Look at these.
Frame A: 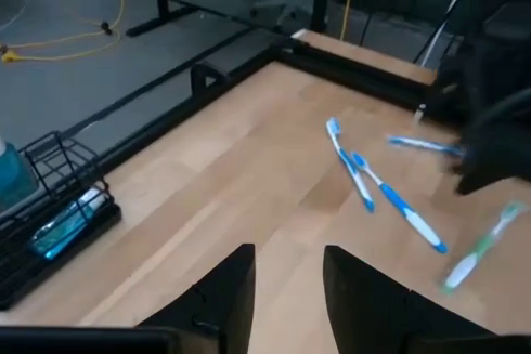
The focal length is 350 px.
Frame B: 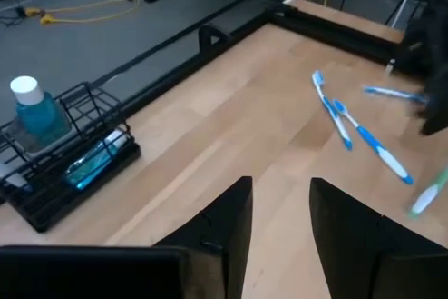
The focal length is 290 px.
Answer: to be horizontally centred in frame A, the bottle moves right.
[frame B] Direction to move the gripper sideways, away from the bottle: right.
